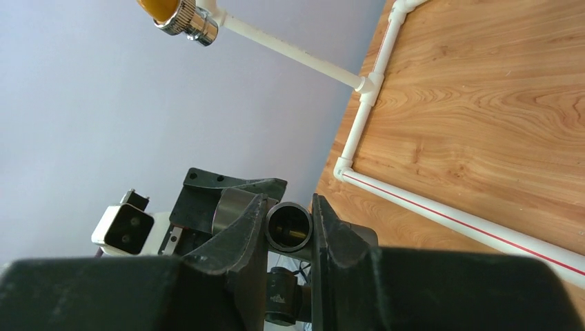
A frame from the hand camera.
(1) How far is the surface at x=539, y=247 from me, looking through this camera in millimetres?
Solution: 263 mm.
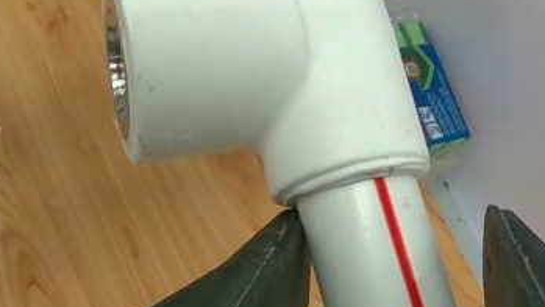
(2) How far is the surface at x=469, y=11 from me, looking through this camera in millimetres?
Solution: 544 mm.
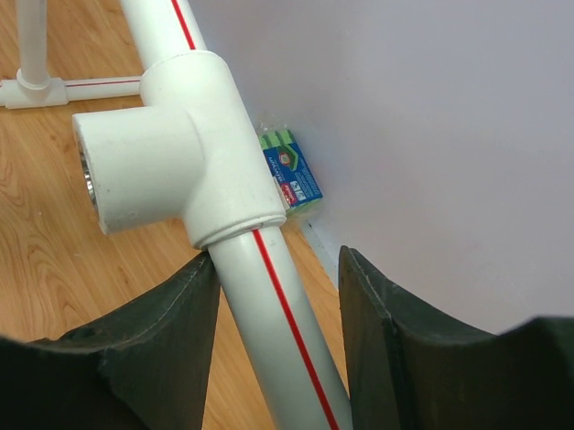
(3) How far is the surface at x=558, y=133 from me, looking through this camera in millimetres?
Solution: 353 mm.
